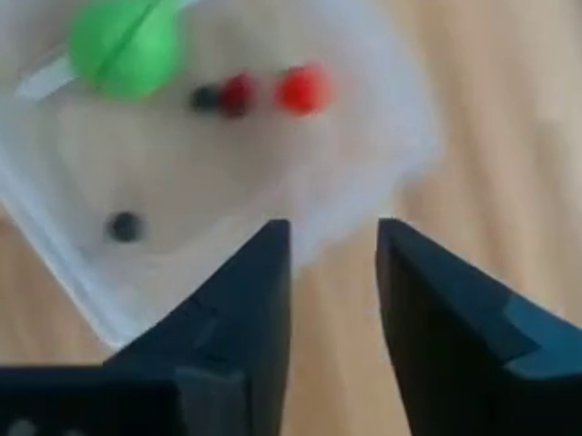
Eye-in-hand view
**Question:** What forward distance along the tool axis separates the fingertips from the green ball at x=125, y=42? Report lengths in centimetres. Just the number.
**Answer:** 16.5

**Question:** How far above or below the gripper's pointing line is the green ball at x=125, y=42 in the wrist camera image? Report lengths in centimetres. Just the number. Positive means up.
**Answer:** 0.7

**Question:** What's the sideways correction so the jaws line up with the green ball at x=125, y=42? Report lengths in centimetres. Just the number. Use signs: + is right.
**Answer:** -8.1

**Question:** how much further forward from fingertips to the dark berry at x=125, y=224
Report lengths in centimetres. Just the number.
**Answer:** 16.2

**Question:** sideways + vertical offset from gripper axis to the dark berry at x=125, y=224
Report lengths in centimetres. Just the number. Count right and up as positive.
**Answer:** (-8.9, -8.3)

